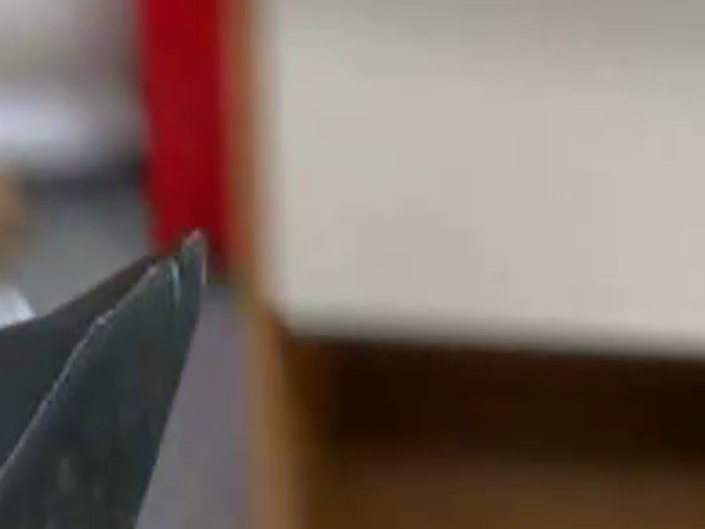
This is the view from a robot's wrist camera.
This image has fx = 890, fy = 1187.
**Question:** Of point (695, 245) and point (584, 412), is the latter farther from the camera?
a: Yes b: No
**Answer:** a

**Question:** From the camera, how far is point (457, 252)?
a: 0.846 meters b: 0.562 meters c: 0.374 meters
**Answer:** c

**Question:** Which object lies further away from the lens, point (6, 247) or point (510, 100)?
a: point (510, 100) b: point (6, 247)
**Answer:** b

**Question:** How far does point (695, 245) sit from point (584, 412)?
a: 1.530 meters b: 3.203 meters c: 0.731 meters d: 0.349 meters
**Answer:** d

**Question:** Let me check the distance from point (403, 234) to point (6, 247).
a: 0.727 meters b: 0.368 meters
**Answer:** a

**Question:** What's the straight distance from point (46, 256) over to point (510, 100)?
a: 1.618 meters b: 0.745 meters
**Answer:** b

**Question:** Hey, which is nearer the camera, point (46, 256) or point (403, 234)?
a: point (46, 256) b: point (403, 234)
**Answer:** b

